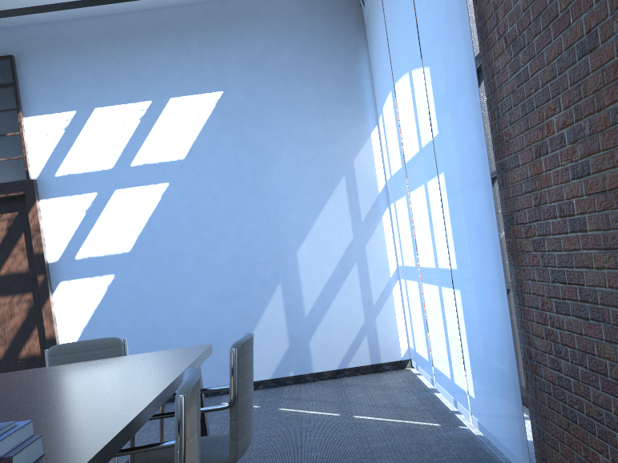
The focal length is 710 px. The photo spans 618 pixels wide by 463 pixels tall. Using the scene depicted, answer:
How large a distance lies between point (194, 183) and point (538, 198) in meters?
4.79

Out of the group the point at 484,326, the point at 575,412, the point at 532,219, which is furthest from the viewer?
the point at 484,326

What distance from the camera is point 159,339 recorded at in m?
7.23

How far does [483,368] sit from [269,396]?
10.3 feet

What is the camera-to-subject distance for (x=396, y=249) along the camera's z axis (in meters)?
7.19

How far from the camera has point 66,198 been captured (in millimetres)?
7283

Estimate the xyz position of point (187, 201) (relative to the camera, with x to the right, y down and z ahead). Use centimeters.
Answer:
(-124, -30, 729)

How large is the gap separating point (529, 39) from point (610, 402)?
4.80 feet

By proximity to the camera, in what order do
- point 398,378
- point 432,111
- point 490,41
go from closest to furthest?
point 490,41 < point 432,111 < point 398,378

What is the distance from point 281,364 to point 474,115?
428 cm

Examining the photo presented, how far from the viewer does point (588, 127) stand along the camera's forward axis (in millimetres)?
2446

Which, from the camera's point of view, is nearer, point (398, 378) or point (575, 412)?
point (575, 412)

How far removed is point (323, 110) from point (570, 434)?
4.92 m

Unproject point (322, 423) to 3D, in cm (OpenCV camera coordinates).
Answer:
(10, 147, 537)

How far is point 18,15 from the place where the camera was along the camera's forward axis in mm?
7841

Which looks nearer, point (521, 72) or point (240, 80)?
point (521, 72)

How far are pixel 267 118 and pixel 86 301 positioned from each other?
2625 millimetres

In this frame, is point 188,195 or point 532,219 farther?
point 188,195

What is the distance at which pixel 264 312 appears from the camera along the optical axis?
7255mm

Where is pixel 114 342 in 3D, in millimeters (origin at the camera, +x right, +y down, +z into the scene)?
(-1311, 748, 4771)

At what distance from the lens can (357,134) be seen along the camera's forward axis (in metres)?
7.34

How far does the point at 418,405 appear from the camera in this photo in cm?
551

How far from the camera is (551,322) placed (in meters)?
3.06
